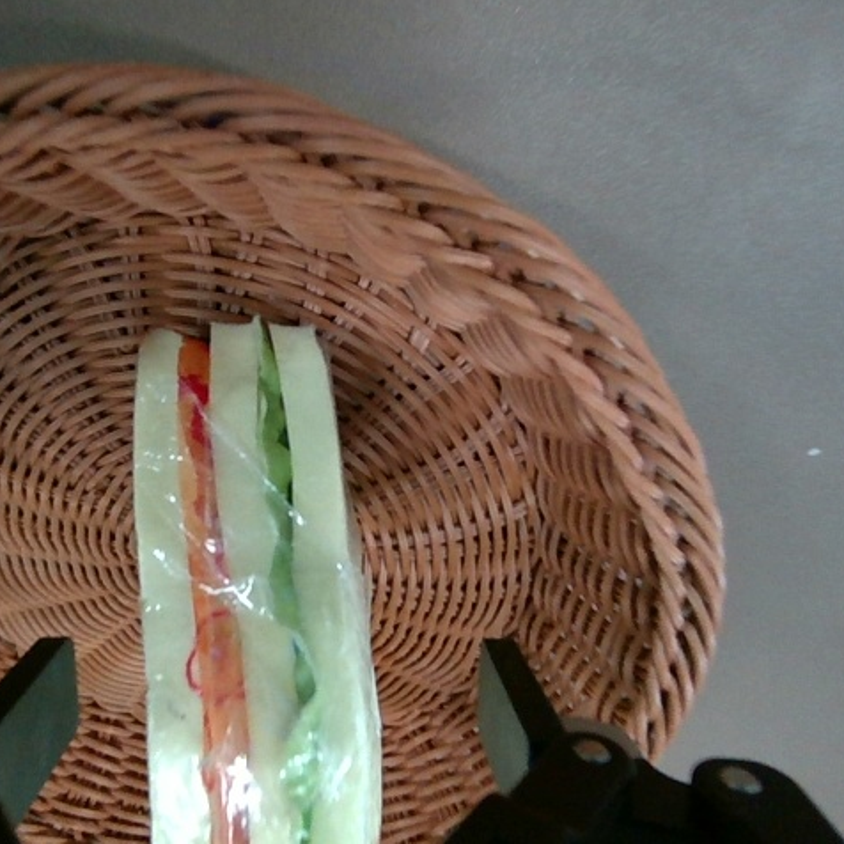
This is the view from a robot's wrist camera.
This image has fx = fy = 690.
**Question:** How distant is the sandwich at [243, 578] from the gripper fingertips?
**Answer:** 0.8 inches

